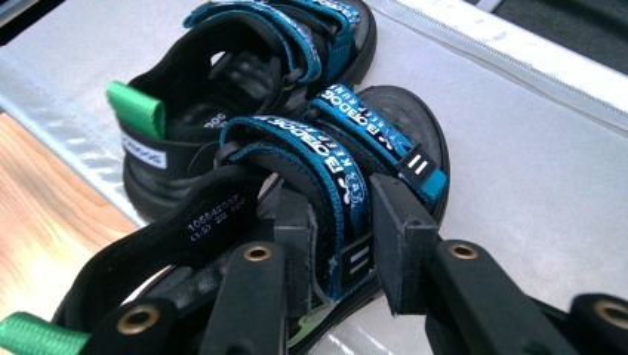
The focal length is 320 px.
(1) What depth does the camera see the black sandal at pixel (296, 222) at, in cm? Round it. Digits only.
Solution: 8
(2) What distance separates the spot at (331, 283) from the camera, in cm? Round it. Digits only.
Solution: 9
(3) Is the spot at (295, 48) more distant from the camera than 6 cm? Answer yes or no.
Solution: yes
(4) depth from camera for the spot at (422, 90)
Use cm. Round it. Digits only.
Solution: 22
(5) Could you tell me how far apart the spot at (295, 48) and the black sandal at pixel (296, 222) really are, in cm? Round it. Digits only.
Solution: 11
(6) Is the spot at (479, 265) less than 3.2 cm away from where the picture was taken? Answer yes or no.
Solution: no
